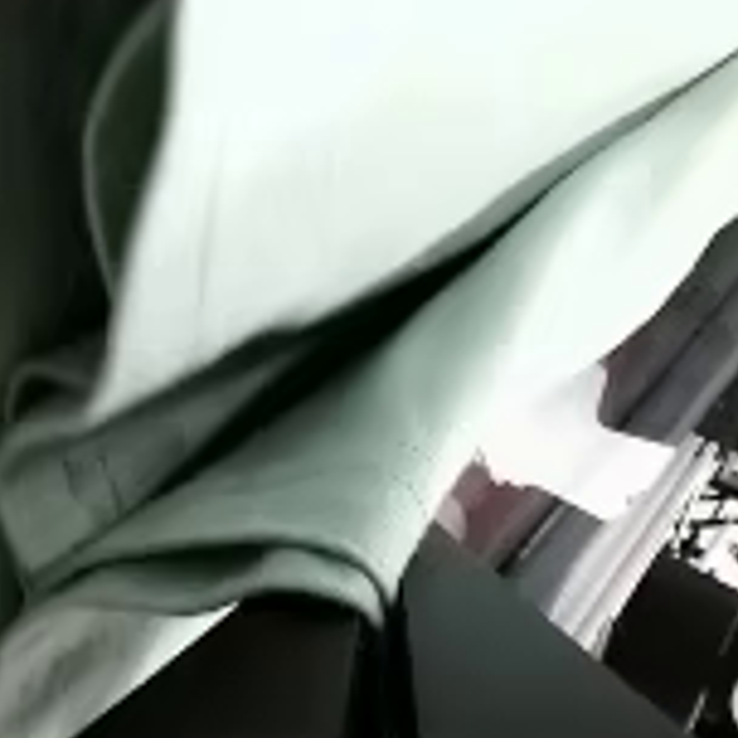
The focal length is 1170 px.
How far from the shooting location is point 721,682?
0.764 meters

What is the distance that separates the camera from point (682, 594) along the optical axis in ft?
2.598

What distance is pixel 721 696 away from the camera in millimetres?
764

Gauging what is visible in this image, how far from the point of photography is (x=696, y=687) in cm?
76.7

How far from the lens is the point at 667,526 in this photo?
33.29 inches

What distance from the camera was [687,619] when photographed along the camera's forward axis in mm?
779

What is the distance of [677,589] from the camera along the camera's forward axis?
79.4cm

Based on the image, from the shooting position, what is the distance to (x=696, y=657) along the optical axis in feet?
2.516
